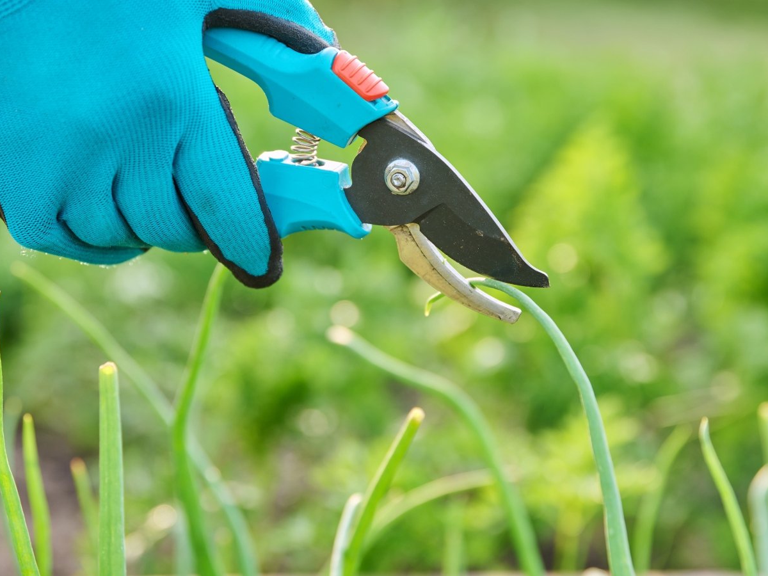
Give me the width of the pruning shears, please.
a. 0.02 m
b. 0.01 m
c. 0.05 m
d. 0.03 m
c.

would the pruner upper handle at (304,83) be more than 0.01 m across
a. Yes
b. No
a.

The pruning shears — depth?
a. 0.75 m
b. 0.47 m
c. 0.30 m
b.

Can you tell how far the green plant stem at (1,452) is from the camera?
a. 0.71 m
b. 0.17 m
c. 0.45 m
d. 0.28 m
c.

